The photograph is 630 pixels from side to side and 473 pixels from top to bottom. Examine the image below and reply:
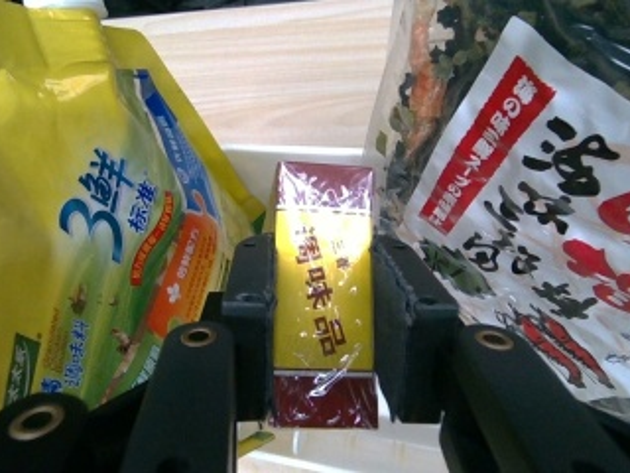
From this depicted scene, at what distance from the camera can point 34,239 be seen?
0.094m

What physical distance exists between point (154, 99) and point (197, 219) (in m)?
0.046

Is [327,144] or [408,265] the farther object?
[327,144]

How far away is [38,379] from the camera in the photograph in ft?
0.311

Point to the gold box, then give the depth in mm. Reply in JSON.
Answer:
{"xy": [323, 296], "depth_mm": 101}

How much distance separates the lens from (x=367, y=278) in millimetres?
104

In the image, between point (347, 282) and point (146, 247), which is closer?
point (347, 282)

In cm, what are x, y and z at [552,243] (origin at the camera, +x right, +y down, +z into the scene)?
(6.7, 0.2, 12.8)

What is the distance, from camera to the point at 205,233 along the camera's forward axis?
0.165m

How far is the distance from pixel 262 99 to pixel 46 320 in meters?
0.258

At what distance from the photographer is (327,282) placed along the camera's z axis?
103 millimetres

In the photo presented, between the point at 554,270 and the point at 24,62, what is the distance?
154 millimetres

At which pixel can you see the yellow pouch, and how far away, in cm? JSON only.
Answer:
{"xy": [46, 227], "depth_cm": 9.8}

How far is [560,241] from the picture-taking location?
12.5cm

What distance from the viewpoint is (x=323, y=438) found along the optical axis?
0.742ft

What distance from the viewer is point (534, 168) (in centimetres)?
11.4

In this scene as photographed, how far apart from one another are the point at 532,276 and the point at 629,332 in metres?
0.028

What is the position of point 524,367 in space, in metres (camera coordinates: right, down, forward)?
(0.031, 0.019, 0.066)
